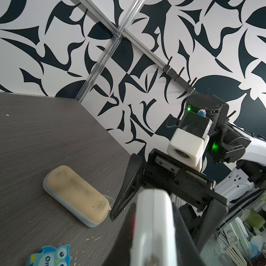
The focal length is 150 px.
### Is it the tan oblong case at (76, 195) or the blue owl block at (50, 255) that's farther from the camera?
tan oblong case

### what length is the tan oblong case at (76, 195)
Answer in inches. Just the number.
7.0

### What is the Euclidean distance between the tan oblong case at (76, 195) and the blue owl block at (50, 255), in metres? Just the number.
0.113

